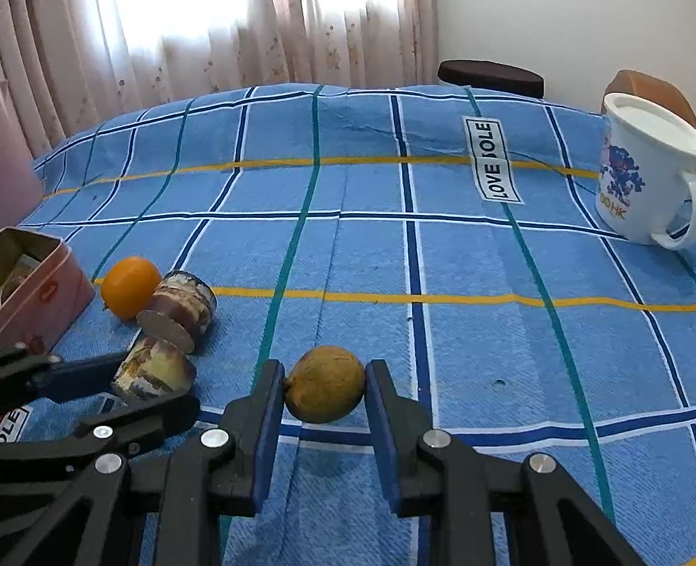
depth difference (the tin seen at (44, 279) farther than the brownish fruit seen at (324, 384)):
5.3 centimetres
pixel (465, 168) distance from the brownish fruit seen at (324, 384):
24.1 centimetres
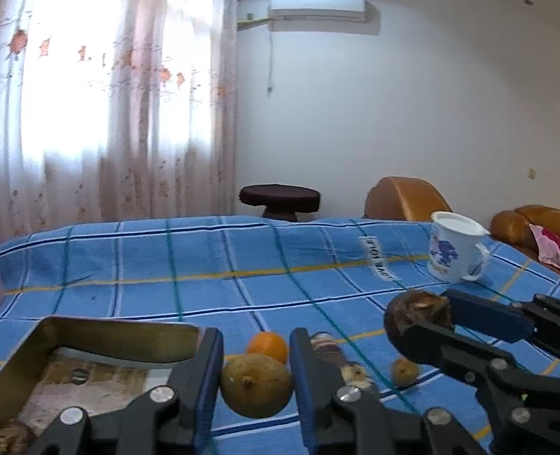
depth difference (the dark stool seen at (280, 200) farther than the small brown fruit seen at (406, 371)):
189.5 centimetres
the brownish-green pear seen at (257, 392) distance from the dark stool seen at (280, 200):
203.2 centimetres
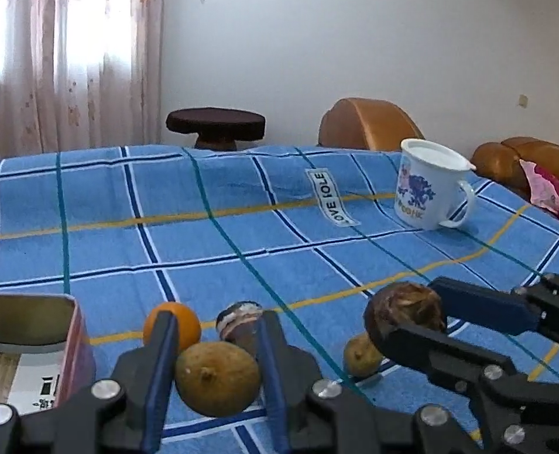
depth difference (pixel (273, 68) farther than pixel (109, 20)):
73.8 centimetres
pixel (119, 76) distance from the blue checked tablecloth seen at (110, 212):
184.0 centimetres
